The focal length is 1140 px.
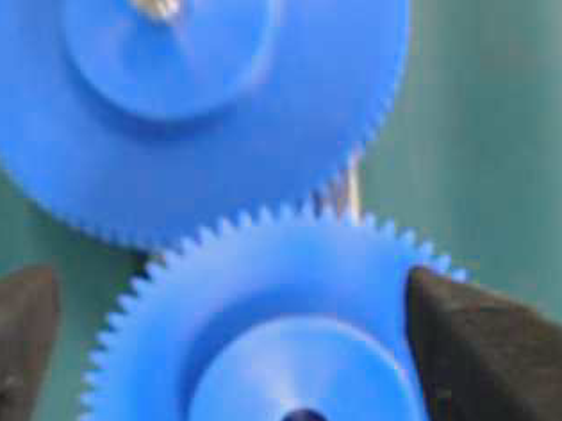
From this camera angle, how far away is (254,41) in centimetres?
29.6

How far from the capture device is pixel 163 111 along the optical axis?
0.974 ft

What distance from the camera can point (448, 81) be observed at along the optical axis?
0.35 meters

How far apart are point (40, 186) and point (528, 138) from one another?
5.74 inches

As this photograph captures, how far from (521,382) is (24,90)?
0.22m

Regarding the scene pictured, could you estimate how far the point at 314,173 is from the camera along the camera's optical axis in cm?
30.2

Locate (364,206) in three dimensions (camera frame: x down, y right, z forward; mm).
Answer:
(-1, 25, 345)

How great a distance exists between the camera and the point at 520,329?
13.0cm

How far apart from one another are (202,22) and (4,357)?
0.530ft

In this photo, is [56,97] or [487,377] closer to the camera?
[487,377]

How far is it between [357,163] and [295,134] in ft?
0.17

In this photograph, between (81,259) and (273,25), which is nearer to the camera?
(273,25)

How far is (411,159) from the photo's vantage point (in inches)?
13.67

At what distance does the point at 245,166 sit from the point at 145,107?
31 mm

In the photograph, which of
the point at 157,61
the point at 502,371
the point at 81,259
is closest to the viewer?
the point at 502,371

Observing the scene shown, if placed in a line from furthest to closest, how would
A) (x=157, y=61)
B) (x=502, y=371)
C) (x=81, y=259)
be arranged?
(x=81, y=259), (x=157, y=61), (x=502, y=371)

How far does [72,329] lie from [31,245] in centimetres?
3.0

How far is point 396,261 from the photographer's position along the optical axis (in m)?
0.28

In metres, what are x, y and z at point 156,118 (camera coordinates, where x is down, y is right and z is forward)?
(-0.024, -0.033, 0.300)

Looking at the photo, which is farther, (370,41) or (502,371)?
(370,41)

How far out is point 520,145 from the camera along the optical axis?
1.132ft

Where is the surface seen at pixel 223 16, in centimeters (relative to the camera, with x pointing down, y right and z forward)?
(-5.0, -1.5, 29.7)

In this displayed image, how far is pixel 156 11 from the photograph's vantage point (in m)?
0.28
